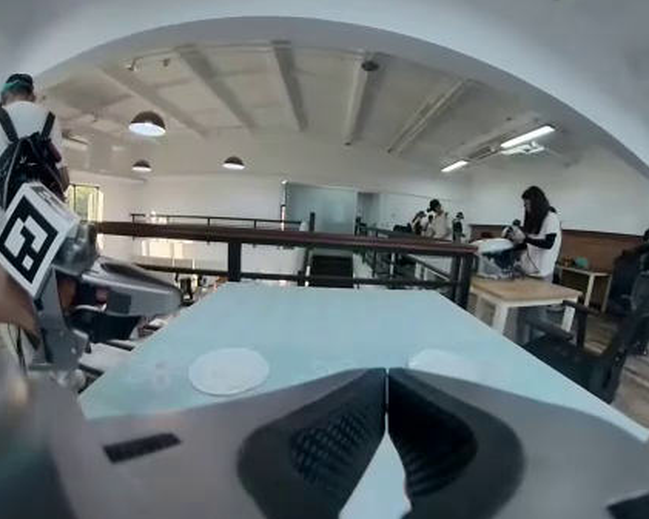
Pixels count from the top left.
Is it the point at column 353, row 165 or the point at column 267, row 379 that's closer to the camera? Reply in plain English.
I'd say the point at column 267, row 379.
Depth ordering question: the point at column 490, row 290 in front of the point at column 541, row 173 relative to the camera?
yes
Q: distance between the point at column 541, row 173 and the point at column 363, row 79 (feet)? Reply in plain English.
Around 13.4ft, point to point.
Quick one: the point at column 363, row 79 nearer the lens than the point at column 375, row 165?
yes
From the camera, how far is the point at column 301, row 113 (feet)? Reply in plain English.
Depth: 16.8ft.
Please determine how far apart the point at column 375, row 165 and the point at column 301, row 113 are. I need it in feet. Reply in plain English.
7.6ft
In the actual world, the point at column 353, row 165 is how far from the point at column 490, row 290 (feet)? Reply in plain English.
The distance is about 18.4ft.
